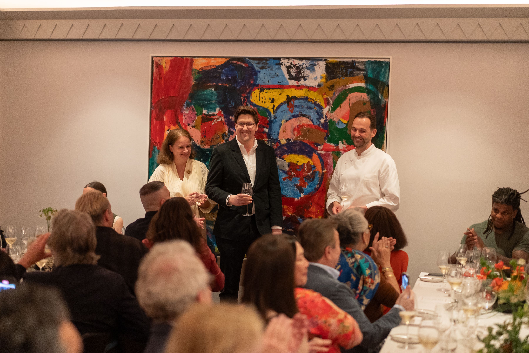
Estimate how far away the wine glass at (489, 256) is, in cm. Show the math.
Edges: (492, 247), (492, 264)
Real size ~ 11.0 cm
Size in the image = 264 - 247 = 17 px
Focal length ~ 470 px
Distance from the camera = focal length * real size / size in the image = 470 * 11.0 / 17 = 304.1 cm
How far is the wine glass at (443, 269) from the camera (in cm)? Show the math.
Edges: (443, 251), (443, 292)
Real size ~ 26.3 cm
Size in the image = 292 - 251 = 41 px
Distance from the camera = focal length * real size / size in the image = 470 * 26.3 / 41 = 301.5 cm
